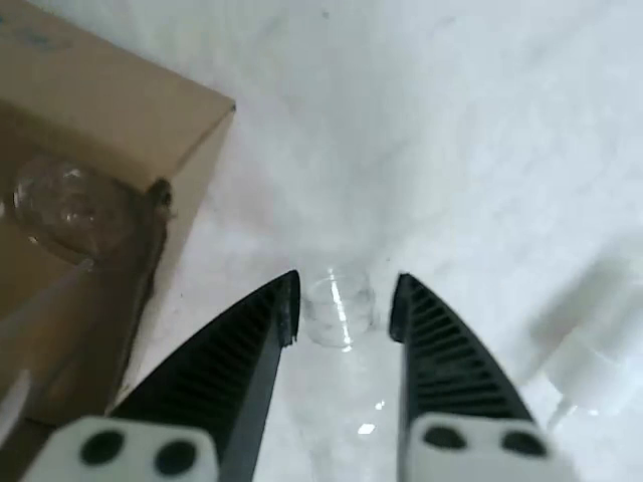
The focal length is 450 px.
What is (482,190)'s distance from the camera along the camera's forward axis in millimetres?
136

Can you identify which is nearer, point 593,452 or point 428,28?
point 428,28

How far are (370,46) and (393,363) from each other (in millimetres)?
109

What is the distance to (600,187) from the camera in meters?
0.135

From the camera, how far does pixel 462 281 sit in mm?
147

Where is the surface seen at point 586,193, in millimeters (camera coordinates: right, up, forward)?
(76, 14, 136)

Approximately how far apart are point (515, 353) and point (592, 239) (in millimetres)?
46

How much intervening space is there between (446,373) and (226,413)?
1.79 inches

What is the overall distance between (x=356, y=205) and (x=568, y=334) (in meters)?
0.088

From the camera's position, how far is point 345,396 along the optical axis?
176 mm

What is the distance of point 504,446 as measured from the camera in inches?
2.91

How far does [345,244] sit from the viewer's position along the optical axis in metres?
0.142

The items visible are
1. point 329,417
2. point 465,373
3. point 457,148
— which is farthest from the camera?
point 329,417

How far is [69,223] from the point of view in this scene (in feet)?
0.456

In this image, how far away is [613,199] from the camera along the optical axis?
0.136m

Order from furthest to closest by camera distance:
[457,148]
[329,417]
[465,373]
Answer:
[329,417] → [457,148] → [465,373]

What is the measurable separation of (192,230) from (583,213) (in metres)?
0.120

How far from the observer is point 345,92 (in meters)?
0.127

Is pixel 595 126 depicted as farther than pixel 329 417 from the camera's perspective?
No

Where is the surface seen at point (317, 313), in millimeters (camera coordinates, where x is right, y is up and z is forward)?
(-4, -25, 157)

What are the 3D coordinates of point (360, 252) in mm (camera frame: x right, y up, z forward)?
(10, -3, 144)

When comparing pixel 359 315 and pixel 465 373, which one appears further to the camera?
pixel 359 315

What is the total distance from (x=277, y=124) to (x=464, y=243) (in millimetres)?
68
